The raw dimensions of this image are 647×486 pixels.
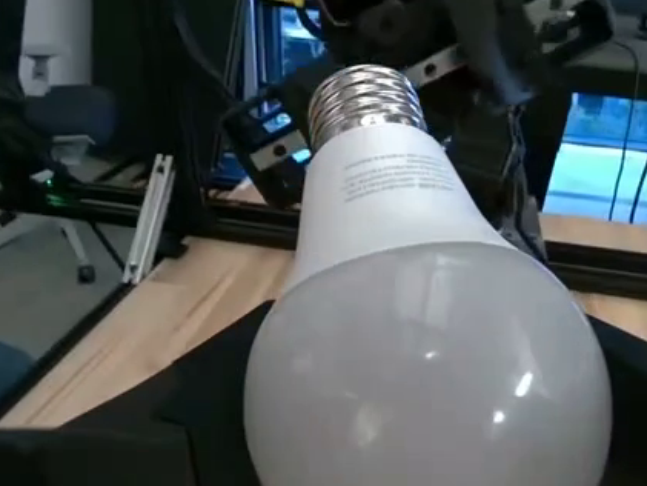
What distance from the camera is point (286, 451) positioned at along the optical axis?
72 mm

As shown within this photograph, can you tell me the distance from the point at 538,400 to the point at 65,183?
2.531ft

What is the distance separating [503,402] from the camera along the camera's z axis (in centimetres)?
6.6

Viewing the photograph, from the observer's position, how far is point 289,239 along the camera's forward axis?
616 millimetres

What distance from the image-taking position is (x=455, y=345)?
0.225 ft

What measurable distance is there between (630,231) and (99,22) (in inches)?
102.14

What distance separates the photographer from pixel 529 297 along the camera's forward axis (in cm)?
7.2

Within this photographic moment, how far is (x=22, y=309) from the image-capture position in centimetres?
175.7

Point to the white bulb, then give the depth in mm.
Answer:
(428, 348), 69 mm

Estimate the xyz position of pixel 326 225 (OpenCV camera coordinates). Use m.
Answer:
(0.001, -0.003, 0.095)

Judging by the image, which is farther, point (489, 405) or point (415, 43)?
point (415, 43)

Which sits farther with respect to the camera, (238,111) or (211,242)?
(211,242)

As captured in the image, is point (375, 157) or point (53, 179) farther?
point (53, 179)

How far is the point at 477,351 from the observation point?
68 mm

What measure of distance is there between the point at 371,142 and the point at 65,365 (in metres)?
0.44

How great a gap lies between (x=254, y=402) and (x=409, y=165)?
0.183ft

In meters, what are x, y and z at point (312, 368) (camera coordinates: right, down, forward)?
(-0.001, 0.018, 0.073)

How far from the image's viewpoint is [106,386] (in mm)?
437
